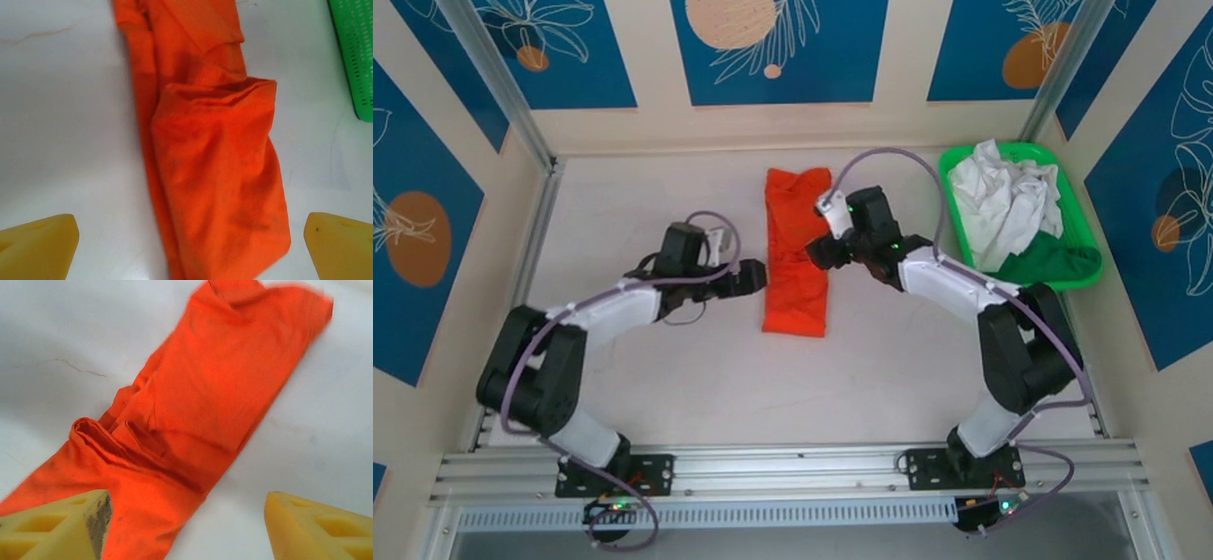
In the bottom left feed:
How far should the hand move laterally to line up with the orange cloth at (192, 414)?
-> right 0.4 centimeters
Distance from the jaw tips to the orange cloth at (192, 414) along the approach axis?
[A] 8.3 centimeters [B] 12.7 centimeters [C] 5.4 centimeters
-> B
